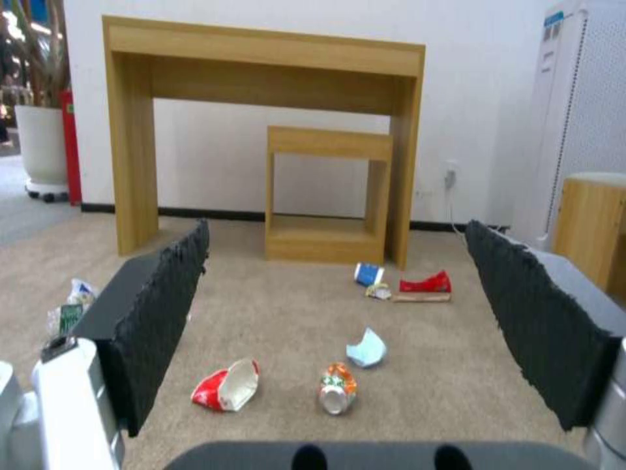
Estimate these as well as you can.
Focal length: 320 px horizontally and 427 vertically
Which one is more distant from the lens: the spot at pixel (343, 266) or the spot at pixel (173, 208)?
The spot at pixel (173, 208).
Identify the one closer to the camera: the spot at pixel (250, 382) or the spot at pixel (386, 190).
The spot at pixel (250, 382) is nearer.
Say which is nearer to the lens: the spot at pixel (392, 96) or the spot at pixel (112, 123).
the spot at pixel (112, 123)
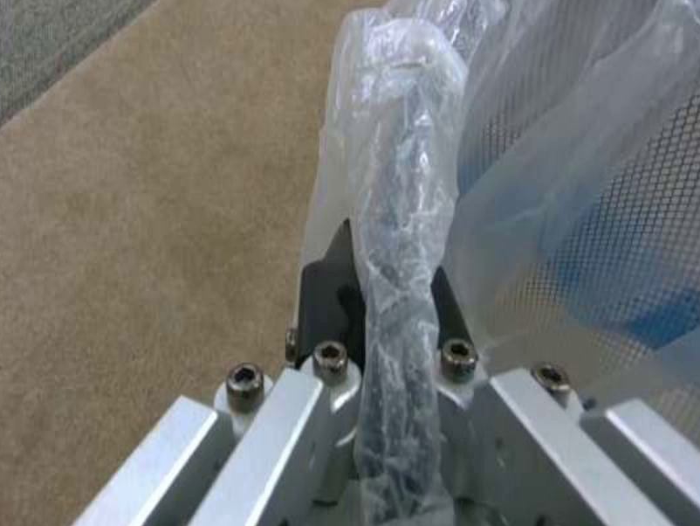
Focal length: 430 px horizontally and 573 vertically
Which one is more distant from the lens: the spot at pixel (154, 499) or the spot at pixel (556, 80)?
The spot at pixel (556, 80).
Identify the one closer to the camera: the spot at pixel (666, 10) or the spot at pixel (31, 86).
The spot at pixel (666, 10) is nearer.
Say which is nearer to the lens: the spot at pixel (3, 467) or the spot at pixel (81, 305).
the spot at pixel (3, 467)
